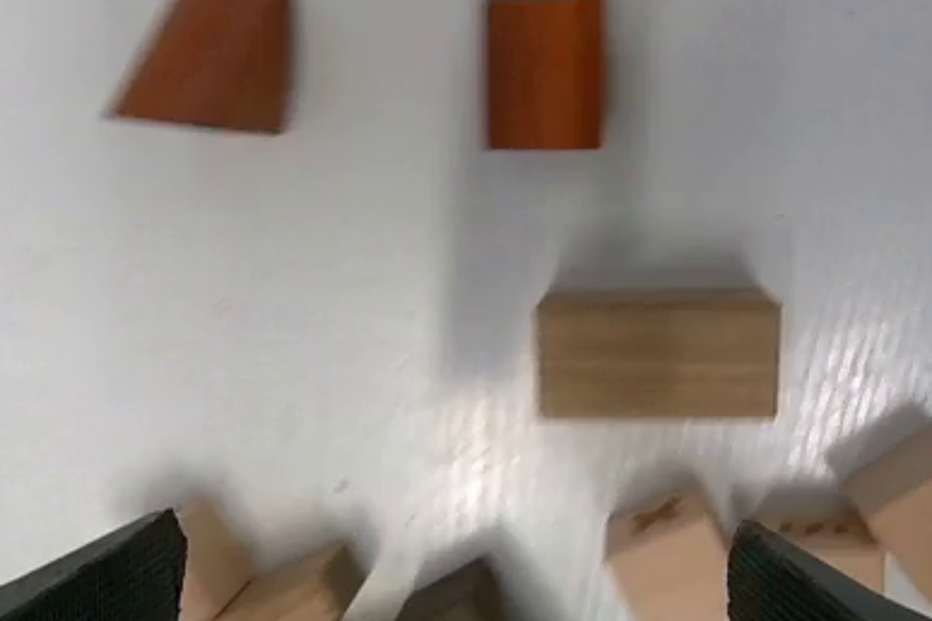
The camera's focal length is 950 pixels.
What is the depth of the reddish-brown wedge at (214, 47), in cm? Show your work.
Actual size ≈ 3.7 cm
Opposite edges: (151, 40), (294, 56)
Size in pixels = √((294 − 151)² + (56 − 40)²) = 144 px
Distance from the camera = focal length × actual size / size in pixels = 950 × 3.7 / 144 = 24.4 cm
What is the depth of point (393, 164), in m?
0.259
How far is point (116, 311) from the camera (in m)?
0.282
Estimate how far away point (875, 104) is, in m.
0.237
